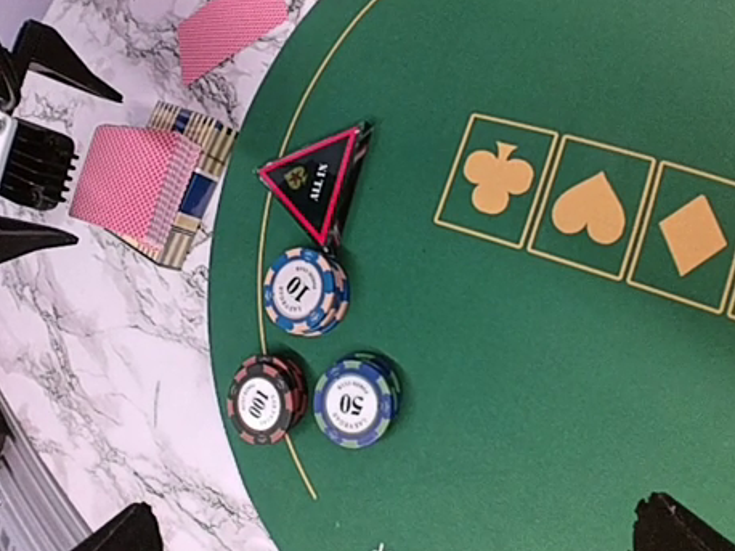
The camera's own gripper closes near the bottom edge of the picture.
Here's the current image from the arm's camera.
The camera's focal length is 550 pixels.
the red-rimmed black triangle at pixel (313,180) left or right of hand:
Left.
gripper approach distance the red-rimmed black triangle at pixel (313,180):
19.9 cm.
